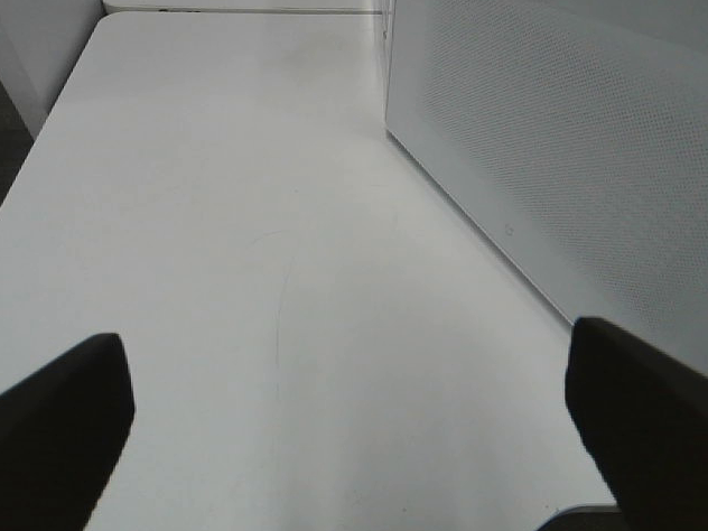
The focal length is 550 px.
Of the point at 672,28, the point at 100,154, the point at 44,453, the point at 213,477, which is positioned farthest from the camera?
the point at 100,154

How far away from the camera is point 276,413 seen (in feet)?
1.230

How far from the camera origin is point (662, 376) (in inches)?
3.66

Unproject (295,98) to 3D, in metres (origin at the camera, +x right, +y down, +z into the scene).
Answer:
(-0.064, -0.182, 0.595)

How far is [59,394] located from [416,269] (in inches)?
14.55

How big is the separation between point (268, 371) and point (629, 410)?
1.039 feet

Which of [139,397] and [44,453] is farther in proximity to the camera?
[139,397]

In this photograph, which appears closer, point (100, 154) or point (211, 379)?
point (211, 379)

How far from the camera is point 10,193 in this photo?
0.506 m

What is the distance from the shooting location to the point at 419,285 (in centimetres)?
44.1

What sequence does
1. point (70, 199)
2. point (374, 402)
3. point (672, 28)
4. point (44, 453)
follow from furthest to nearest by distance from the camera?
point (70, 199), point (374, 402), point (672, 28), point (44, 453)

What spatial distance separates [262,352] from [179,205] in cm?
17.3

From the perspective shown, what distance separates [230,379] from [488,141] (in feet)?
0.842

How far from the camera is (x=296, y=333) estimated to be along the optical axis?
1.356ft

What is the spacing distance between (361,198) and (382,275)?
8.8 cm

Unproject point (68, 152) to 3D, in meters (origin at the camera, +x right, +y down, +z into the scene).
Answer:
(-0.279, -0.110, 0.539)

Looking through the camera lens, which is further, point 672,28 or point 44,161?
point 44,161

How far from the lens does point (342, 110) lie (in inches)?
22.86

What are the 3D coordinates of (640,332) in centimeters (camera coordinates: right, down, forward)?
(17.7, 4.1, 34.9)

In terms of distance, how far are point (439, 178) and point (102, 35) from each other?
0.473 metres

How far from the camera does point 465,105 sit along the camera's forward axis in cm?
42.7

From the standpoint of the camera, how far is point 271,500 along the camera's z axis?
0.341 metres

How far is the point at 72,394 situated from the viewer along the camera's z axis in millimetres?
99
